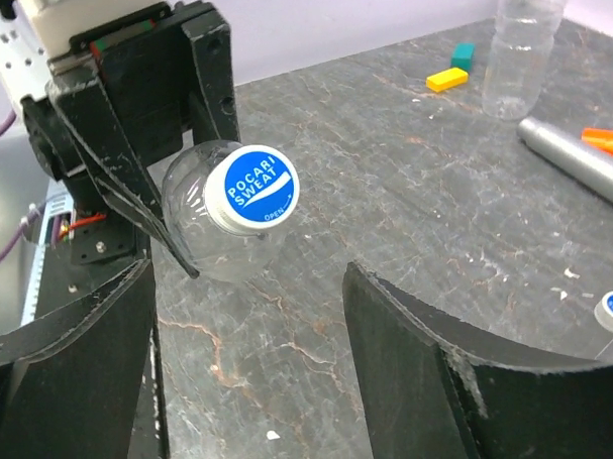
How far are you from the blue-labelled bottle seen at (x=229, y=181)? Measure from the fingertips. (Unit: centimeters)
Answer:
3.0 cm.
